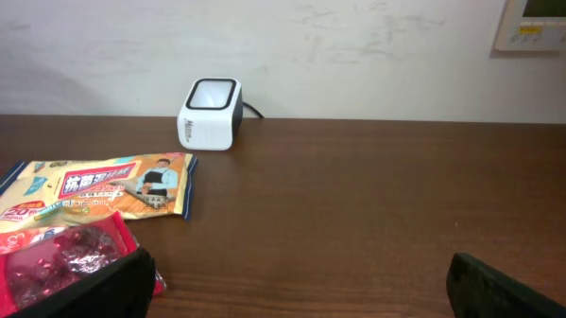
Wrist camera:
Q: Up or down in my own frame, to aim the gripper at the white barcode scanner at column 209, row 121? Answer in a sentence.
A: To aim directly at the white barcode scanner at column 209, row 121, the end effector must shift, in its own frame, down.
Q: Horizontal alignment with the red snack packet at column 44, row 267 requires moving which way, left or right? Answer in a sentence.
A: To center on the red snack packet at column 44, row 267, the arm must translate left.
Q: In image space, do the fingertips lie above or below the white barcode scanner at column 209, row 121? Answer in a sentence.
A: In the image, the fingertips are below the white barcode scanner at column 209, row 121.
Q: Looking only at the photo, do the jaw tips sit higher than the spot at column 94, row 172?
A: No.
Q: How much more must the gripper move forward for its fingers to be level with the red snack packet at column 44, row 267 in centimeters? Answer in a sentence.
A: The approach depth from the fingertips to the red snack packet at column 44, row 267 is about 11.6 centimetres.
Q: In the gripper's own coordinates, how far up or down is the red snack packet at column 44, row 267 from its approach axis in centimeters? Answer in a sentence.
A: In the gripper's frame, the red snack packet at column 44, row 267 sits relative to its pointing line, up or down, at 11.7 centimetres down.
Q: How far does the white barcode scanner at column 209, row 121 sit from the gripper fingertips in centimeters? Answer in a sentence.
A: From the fingertips, the distance to the white barcode scanner at column 209, row 121 comes to 42.6 centimetres.
